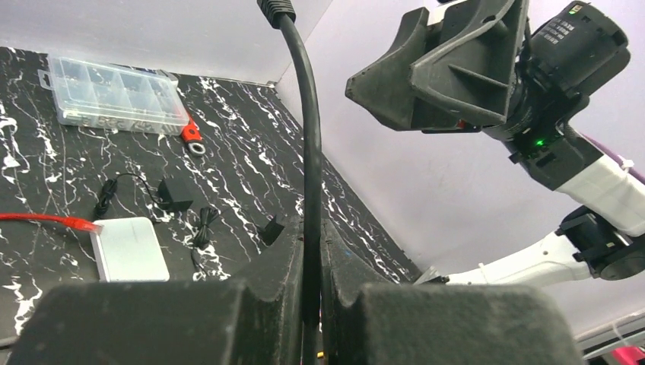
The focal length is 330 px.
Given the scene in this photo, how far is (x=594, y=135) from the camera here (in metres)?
0.644

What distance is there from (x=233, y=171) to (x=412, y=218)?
19.47 inches

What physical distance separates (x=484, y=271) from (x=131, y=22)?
80.5 cm

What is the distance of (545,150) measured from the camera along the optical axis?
1.034ft

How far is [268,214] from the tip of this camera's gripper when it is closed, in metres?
0.505

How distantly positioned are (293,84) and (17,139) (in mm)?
757

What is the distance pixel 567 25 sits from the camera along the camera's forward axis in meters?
0.260

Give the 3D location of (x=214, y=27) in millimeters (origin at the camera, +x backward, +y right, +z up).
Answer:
(-778, -242, 376)

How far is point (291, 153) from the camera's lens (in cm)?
85.4

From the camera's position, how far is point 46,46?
23.26 inches

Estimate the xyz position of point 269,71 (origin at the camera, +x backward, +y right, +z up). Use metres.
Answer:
(-1.027, -0.147, 0.356)

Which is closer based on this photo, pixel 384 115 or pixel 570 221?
pixel 384 115

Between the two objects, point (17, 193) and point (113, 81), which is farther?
point (113, 81)

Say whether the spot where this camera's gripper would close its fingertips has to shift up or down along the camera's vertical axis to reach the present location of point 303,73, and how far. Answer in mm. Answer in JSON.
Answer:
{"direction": "up", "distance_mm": 60}

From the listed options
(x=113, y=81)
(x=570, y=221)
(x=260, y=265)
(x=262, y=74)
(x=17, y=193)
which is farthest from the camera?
(x=262, y=74)

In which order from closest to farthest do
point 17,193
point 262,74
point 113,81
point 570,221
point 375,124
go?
1. point 17,193
2. point 570,221
3. point 113,81
4. point 375,124
5. point 262,74

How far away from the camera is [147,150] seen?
0.570m

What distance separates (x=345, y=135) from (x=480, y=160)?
1.224 ft

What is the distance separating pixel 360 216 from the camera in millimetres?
846

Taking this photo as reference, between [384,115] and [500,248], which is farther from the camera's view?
[500,248]

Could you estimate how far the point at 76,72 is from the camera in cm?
53.2

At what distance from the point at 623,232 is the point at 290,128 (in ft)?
2.414

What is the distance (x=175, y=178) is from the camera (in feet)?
1.748

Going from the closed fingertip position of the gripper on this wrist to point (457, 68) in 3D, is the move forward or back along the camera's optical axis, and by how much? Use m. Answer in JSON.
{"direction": "forward", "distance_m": 0.047}

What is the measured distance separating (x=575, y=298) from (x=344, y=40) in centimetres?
84.5

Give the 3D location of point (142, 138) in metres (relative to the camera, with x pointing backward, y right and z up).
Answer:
(-0.582, -0.310, 0.085)

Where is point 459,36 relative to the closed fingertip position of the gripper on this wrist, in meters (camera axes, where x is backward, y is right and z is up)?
(-0.052, 0.091, 0.110)
